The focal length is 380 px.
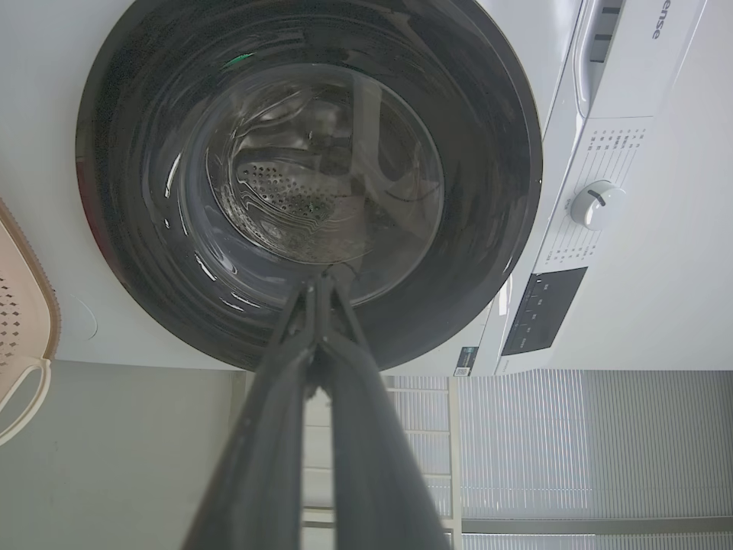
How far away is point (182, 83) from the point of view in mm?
342

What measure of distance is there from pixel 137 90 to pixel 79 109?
6.6cm

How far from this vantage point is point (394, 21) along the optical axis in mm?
325

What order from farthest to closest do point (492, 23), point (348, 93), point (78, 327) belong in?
point (78, 327) → point (348, 93) → point (492, 23)

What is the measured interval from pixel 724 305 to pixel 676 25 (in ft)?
1.544

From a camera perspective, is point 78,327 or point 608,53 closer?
point 608,53

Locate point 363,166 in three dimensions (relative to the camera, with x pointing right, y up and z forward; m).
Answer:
(-0.005, 0.133, 0.463)

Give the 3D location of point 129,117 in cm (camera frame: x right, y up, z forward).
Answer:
(-23.9, 15.9, 34.8)

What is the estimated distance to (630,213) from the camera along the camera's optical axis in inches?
20.07

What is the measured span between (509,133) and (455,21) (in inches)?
4.54

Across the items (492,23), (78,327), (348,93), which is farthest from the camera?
(78,327)

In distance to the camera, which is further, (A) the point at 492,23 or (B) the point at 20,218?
(B) the point at 20,218

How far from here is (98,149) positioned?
0.358 metres

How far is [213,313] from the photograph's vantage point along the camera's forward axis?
47.9 centimetres

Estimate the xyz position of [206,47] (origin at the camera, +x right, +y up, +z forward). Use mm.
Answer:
(-148, 212, 326)

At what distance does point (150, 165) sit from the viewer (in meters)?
0.384

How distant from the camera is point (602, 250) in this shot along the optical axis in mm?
536

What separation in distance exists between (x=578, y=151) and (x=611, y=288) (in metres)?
0.248

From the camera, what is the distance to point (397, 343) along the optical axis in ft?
1.666

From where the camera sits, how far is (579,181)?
461 mm

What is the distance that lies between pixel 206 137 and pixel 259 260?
0.192 metres

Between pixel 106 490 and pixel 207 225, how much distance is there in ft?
2.419

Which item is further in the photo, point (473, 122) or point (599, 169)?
point (599, 169)
